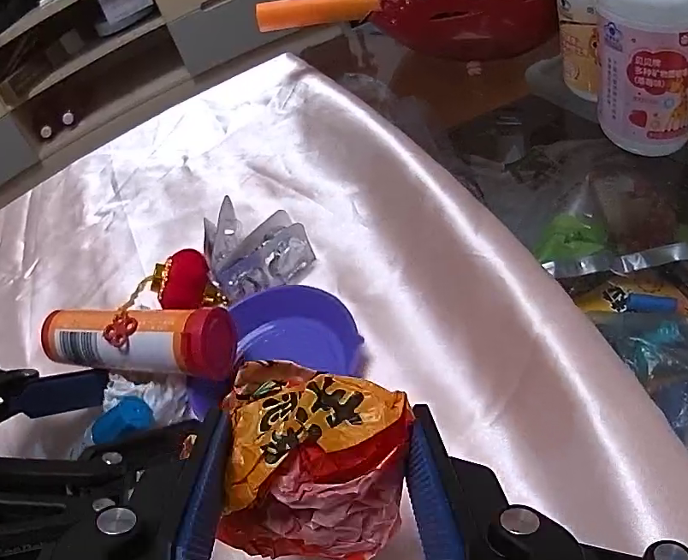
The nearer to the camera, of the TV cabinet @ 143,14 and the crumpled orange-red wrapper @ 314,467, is the crumpled orange-red wrapper.
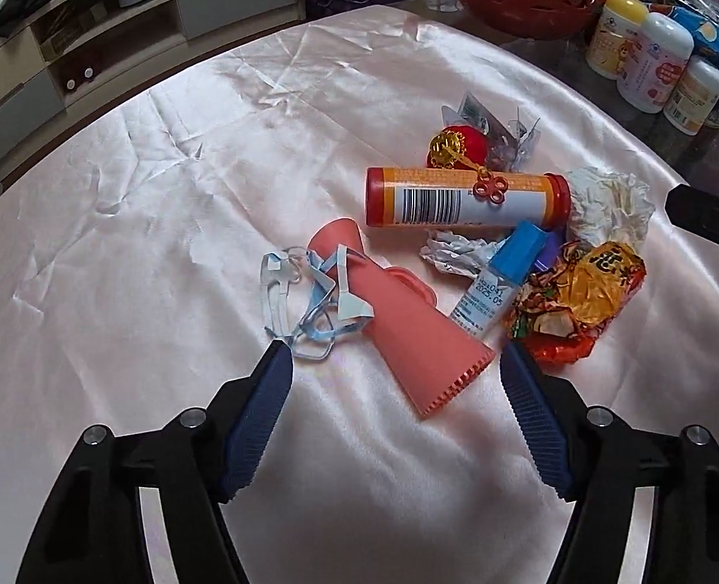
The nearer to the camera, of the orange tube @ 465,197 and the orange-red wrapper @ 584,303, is the orange-red wrapper.
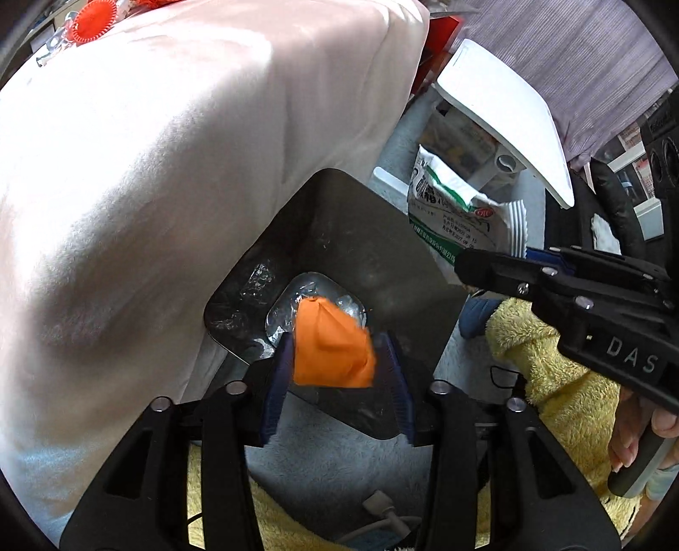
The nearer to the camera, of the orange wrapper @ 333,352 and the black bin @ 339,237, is the orange wrapper.
